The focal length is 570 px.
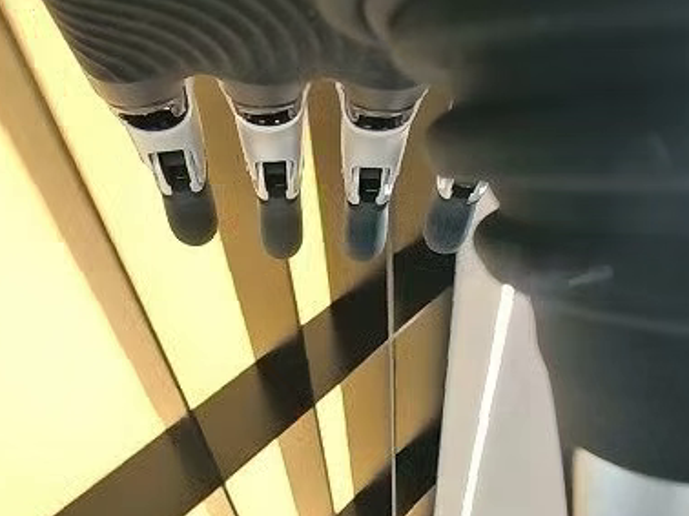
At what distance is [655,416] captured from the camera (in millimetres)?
76

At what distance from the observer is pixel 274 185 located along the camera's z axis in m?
0.17

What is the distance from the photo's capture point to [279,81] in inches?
4.00

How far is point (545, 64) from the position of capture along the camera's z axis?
62 mm

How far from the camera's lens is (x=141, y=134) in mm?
129

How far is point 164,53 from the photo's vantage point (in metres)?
0.10

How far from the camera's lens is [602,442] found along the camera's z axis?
0.08 m

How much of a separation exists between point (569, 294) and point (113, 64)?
0.08 meters

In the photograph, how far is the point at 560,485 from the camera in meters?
0.94

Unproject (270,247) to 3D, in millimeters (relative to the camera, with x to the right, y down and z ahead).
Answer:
(-24, -3, 189)

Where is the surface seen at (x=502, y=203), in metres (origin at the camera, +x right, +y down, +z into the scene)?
(0.020, -0.006, 0.075)

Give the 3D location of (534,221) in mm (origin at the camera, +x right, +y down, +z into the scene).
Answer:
(22, -4, 71)

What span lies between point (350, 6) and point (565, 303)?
44 mm

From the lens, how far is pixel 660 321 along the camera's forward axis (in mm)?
68

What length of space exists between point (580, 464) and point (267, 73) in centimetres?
8.1

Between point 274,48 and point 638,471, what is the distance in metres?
0.08
